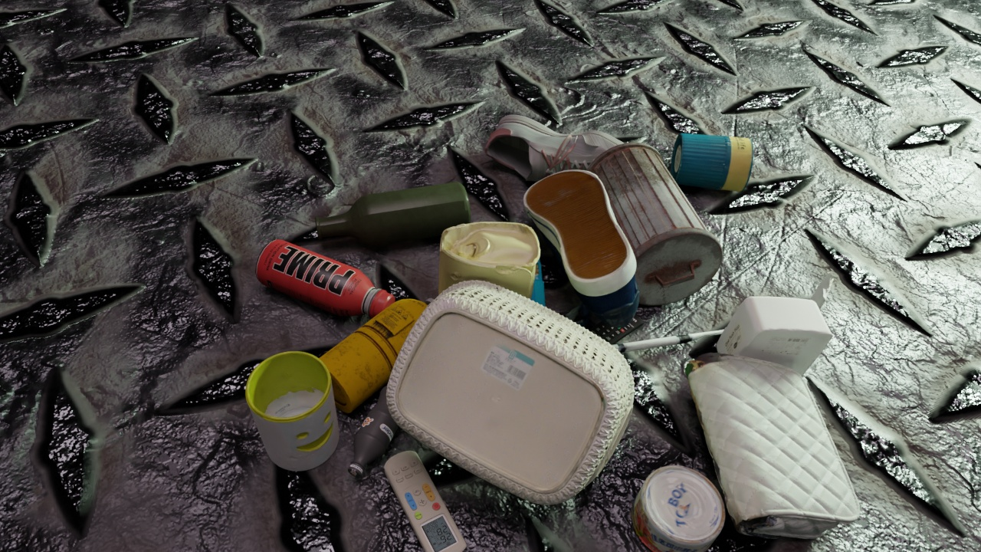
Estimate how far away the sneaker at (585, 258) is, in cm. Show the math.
Edge pixels: (545, 177), (629, 323)
Physical span parallel to the image plane: about 21.6 cm
Span in pixels = sqrt((629 - 545)^2 + (323 - 177)^2) = 168 px
Focal length: about 700 px
Depth = focal length * physical span / span in pixels = 700 * 21.6 / 168 = 90.0 cm
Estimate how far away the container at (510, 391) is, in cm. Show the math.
Edge pixels: (408, 333), (617, 446)
Physical span parallel to the image plane: about 23.6 cm
Span in pixels = sqrt((617 - 408)^2 + (446 - 333)^2) = 238 px
Depth = focal length * physical span / span in pixels = 700 * 23.6 / 238 = 69.4 cm
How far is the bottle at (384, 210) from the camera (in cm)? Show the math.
Edge pixels: (316, 229), (469, 206)
Physical span parallel to the image plane: about 21.1 cm
Span in pixels = sqrt((469 - 316)^2 + (229 - 206)^2) = 155 px
Depth = focal length * physical span / span in pixels = 700 * 21.1 / 155 = 95.3 cm
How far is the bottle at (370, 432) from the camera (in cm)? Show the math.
Edge pixels: (385, 386), (358, 478)
Physical span parallel to the image plane: about 10.3 cm
Span in pixels = sqrt((385 - 358)^2 + (478 - 386)^2) = 96 px
Depth = focal length * physical span / span in pixels = 700 * 10.3 / 96 = 75.1 cm
